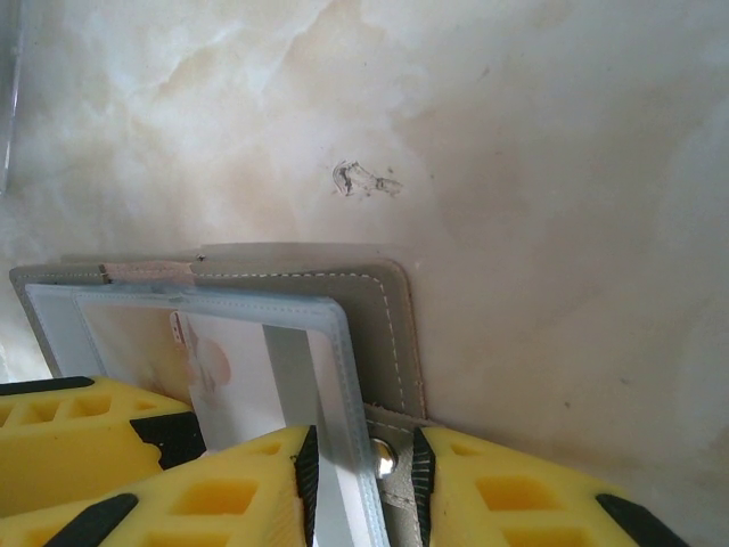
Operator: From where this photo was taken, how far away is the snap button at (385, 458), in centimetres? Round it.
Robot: 10
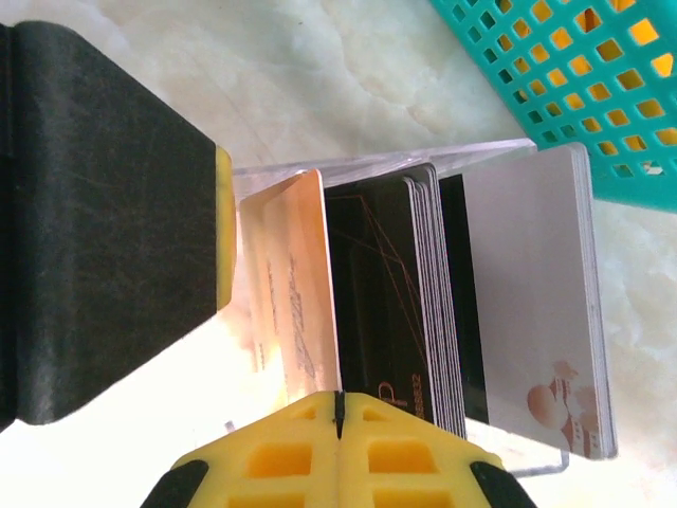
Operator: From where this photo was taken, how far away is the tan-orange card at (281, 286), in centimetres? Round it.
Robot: 14
